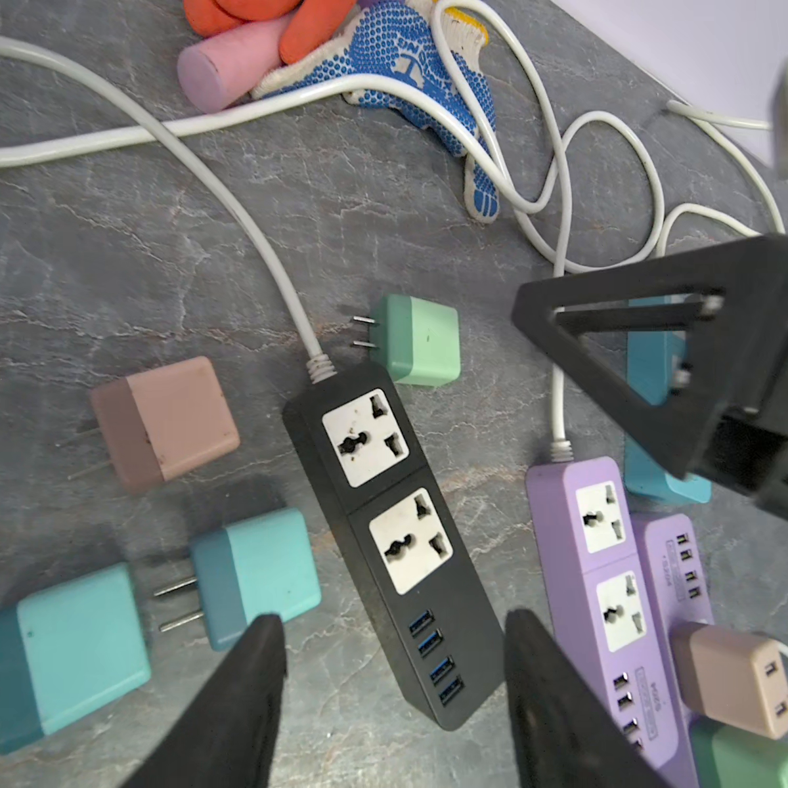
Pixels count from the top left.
1. Can you say whether the gripper must move left to come in line with the green charger located at (x=743, y=757), which is not moving?
1: No
2: Yes
1
2. If the robot picked up the tan adapter, which horizontal direction would it need to carry it to reach the green charger located at (x=743, y=757)?
1: right
2: left
1
3. To place the black power strip at the beige charger located at (x=730, y=675), would a person move it down or up in the picture?
1: down
2: up
1
4. Which way does the tan adapter have to go in the picture to reach the beige charger located at (x=730, y=675)? Up or down?
1: down
2: up
1
5. Determine whether the green charger located at (x=743, y=757) is down or up from the black power strip in the image.
1: down
2: up
1
6. Given the black power strip, is the tan adapter left or right of it in the image?
1: right
2: left
2
7. In which horizontal direction in the image should the gripper be moved to increase its clearance from the beige charger located at (x=730, y=675)?
1: left
2: right
1
